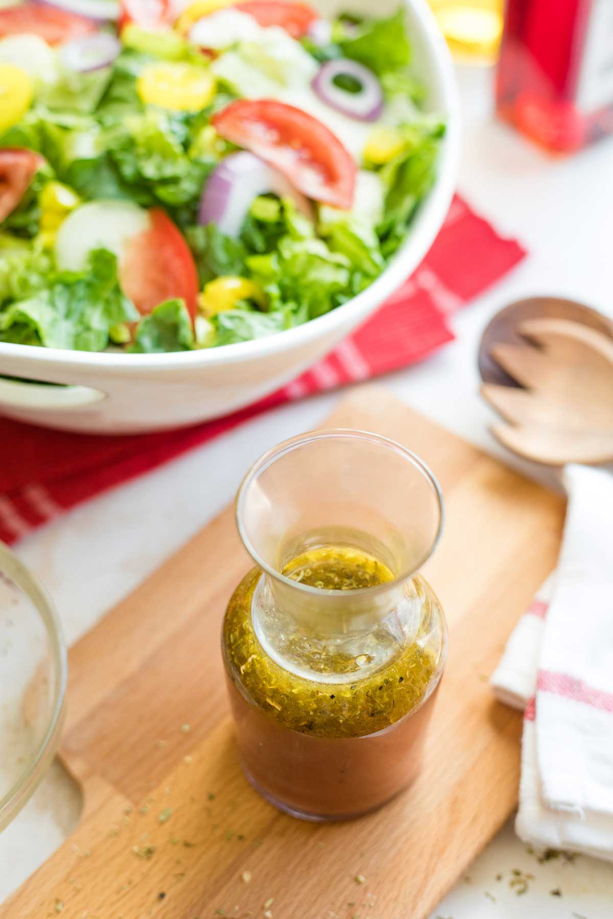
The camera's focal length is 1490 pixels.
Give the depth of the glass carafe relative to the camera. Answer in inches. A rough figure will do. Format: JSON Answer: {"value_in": 17}
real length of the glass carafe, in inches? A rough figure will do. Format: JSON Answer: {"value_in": 5}
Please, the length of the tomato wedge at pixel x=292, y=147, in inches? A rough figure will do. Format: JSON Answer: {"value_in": 2}
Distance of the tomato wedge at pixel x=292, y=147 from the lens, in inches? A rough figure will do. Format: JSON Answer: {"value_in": 23}
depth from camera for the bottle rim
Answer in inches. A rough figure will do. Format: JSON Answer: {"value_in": 18}
